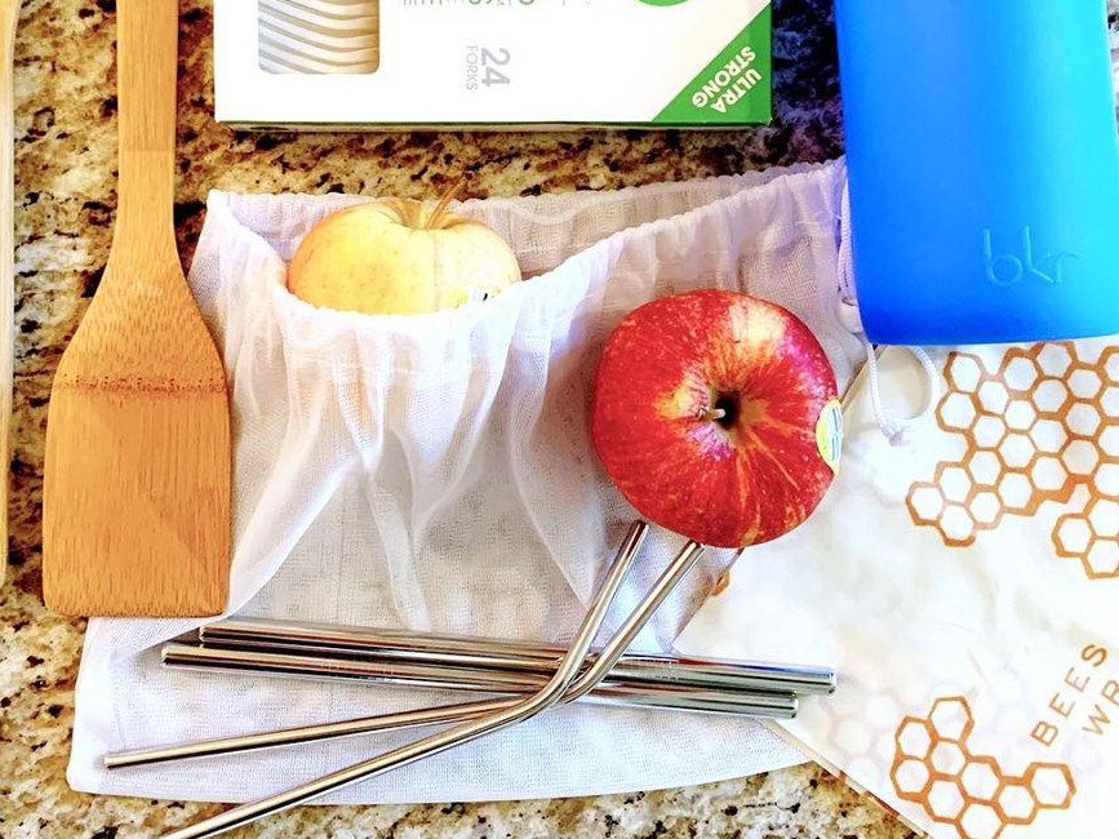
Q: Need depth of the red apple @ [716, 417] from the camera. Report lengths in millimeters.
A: 538mm
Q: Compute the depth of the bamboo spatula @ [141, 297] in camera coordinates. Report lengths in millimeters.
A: 569mm
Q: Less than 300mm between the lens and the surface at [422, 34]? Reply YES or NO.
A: NO
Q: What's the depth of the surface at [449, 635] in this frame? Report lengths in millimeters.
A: 576mm
